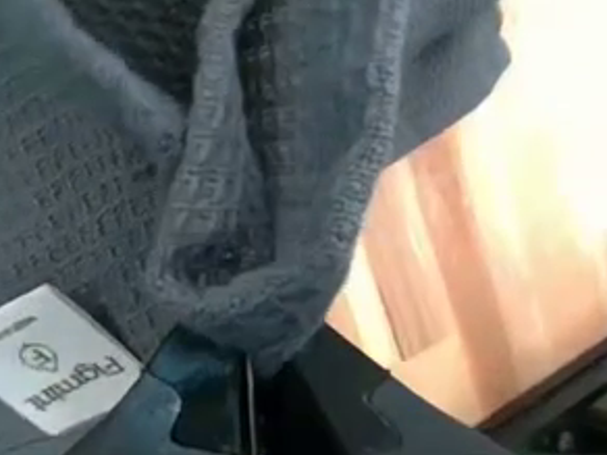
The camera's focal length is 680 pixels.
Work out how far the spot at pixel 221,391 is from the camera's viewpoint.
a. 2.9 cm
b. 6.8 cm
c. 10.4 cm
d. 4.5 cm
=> b.
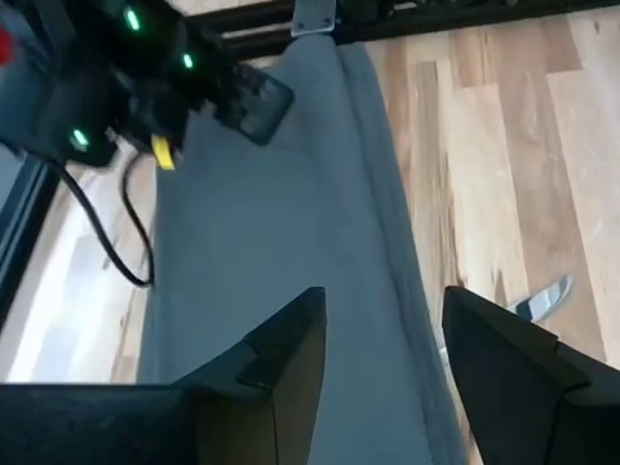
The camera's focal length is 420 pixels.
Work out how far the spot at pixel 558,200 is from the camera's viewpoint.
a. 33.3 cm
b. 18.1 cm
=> a.
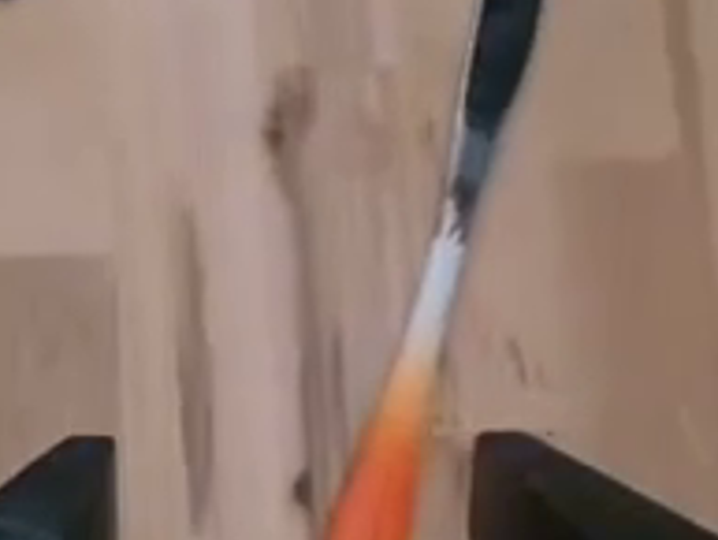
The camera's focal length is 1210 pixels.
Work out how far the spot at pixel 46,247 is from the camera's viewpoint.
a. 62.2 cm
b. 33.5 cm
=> b.
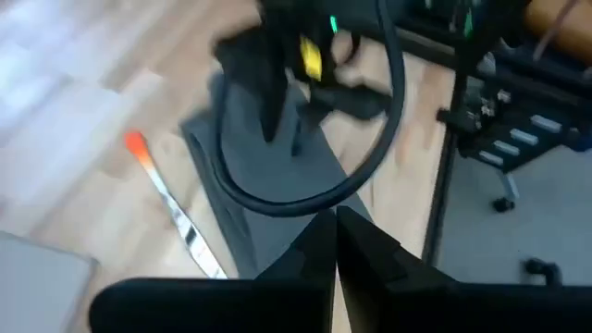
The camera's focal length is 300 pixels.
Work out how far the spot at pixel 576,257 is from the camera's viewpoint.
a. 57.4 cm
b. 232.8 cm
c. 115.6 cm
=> c.
